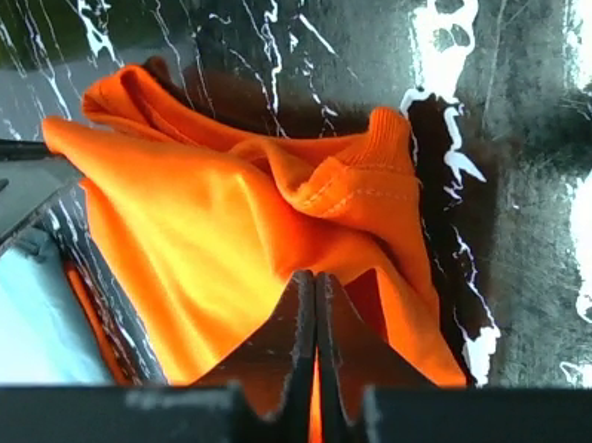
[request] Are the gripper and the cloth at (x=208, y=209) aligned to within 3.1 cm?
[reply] no
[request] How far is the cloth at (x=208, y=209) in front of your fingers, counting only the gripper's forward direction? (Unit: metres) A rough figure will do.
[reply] about 0.05 m
